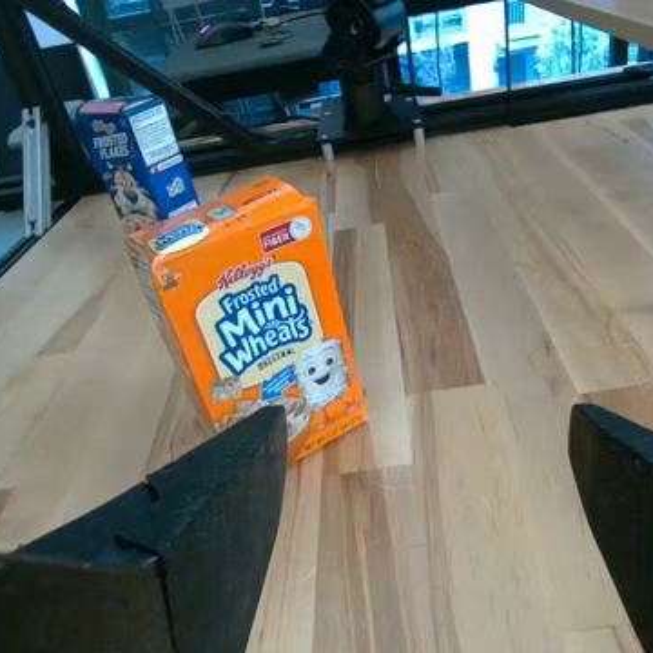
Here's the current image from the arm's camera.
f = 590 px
I need the length of the orange box.
Answer: About 12.6 centimetres
Give me the width of the orange box, please.
Answer: About 7.3 centimetres
For this image, determine the depth of the orange box.
Answer: About 23.7 centimetres
